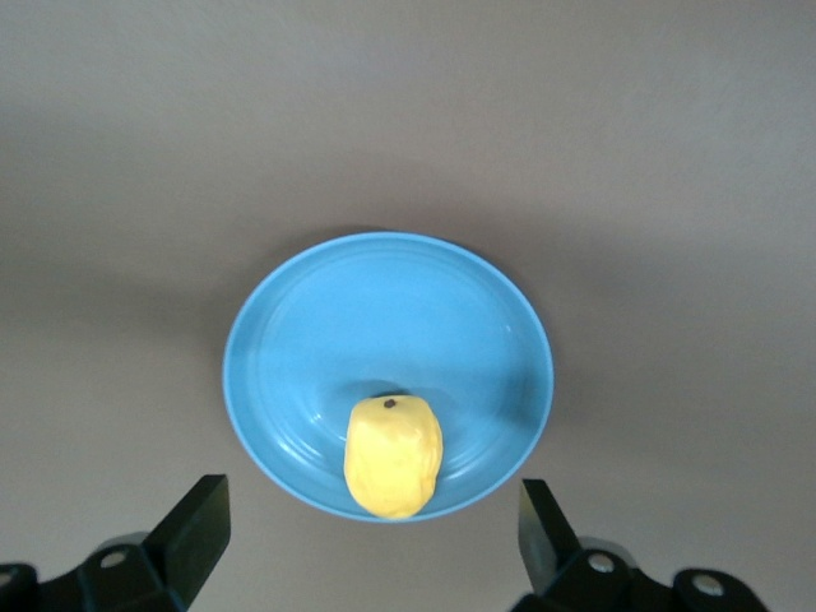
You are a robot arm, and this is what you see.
Question: How far apart are the jaw tips and the light-blue plate at (x=378, y=313)?
Answer: Approximately 150 millimetres

